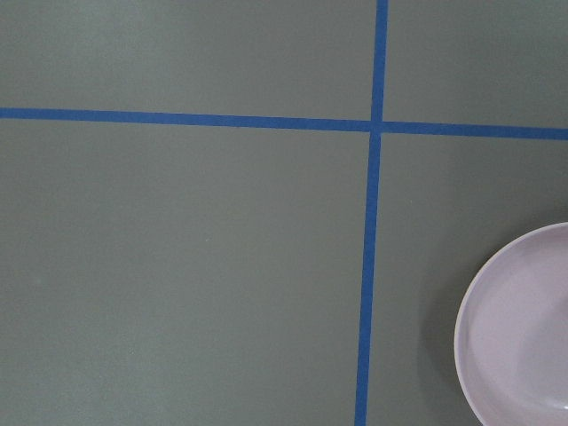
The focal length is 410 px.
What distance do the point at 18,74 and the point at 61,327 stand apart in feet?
0.79

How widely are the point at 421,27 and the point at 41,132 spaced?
1.174 ft

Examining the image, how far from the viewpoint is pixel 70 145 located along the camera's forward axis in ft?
1.25

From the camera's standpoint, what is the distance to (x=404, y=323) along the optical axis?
1.190ft

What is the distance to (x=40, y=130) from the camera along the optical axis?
0.38 metres

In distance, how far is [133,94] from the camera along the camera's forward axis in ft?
1.24

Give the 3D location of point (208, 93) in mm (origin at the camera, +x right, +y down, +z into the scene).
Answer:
(-69, -110, 372)

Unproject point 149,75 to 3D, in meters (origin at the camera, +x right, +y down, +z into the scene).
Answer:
(-0.123, -0.127, 0.376)

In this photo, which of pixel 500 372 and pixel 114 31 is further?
pixel 114 31

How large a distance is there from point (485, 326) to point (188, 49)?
1.170 feet

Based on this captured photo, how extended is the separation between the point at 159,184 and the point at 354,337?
22.4cm

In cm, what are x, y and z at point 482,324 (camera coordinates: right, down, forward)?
(16.9, 9.4, 35.2)

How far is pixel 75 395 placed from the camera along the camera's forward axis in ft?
1.27

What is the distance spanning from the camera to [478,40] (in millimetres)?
355

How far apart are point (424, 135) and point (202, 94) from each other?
20.0cm

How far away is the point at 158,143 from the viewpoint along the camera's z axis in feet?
1.24

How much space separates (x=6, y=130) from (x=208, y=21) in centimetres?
21.5

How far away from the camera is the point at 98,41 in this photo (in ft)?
1.24

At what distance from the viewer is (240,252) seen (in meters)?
0.37
